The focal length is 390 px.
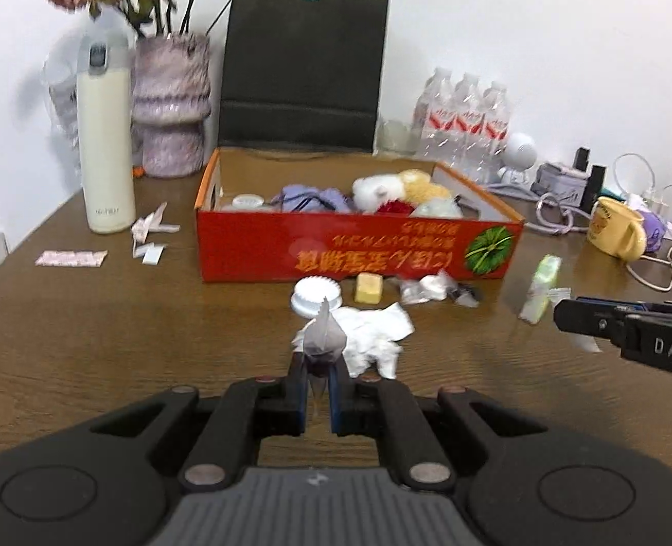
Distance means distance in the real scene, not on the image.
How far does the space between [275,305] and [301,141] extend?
1.184 feet

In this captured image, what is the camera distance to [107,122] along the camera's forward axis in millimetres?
336

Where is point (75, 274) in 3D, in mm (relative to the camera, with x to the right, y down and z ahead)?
(-255, 2, 316)

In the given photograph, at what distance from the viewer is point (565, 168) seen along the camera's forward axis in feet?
2.434

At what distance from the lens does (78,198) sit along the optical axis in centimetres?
47.9

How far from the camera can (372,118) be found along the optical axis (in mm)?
580

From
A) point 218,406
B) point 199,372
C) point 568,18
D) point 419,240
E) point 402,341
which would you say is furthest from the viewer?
point 568,18

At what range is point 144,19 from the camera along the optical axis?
436 mm

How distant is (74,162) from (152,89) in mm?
244

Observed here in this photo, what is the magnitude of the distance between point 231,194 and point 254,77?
0.637ft

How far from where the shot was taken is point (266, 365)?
0.259m

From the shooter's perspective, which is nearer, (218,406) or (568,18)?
(218,406)

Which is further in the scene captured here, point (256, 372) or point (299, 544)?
point (256, 372)

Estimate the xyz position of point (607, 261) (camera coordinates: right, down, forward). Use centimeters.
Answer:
(44.1, -1.8, 50.9)

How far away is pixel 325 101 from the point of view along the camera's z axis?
56.4 cm

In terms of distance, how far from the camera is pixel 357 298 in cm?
33.7

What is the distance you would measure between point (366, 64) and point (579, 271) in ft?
1.447

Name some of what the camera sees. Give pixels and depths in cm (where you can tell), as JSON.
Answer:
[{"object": "small clear-wrapped dark candy", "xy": [321, 342]}, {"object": "black paper bag", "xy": [303, 72], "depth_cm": 53.9}, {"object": "red cardboard box", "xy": [357, 260], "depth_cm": 35.2}, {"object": "flower vase", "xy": [172, 128], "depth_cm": 54.6}, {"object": "cream thermos", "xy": [106, 149], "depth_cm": 35.0}]
